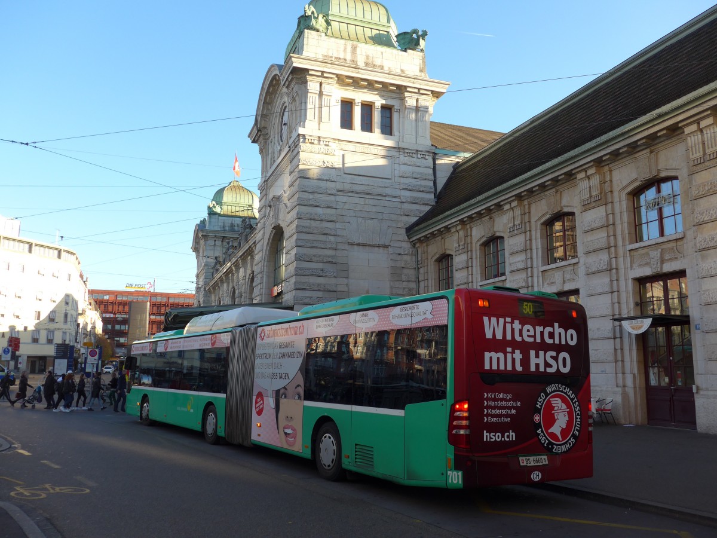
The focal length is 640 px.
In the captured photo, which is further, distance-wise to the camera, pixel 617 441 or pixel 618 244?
pixel 618 244

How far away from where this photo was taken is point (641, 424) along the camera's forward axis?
1580 cm

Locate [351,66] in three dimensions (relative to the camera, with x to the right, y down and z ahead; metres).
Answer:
(-0.34, -9.14, 28.80)

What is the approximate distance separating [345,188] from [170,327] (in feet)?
33.1

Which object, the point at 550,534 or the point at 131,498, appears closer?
the point at 550,534

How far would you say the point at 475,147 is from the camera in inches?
1367

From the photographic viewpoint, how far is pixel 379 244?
94.5 feet

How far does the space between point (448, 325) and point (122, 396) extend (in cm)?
2213

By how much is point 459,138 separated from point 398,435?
2876 centimetres

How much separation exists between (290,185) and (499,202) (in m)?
11.0

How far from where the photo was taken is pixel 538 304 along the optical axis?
29.2ft

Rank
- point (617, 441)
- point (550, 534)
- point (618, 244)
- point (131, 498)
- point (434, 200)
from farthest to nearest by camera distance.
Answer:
point (434, 200) > point (618, 244) > point (617, 441) > point (131, 498) > point (550, 534)

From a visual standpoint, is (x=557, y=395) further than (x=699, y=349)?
No

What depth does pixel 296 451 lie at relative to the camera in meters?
11.5

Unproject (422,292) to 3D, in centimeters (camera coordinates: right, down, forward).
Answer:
(279, 100, 2766)

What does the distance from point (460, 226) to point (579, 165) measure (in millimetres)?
6981

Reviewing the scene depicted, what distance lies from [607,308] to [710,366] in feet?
10.7

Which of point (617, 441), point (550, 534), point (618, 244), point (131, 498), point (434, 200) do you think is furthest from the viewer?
point (434, 200)

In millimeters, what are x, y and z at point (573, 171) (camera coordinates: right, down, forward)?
(6198, -2802, 18391)

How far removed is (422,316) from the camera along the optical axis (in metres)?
8.70

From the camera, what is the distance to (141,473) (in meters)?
10.4

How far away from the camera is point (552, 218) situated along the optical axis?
19734 millimetres

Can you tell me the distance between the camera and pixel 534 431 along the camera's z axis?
331 inches
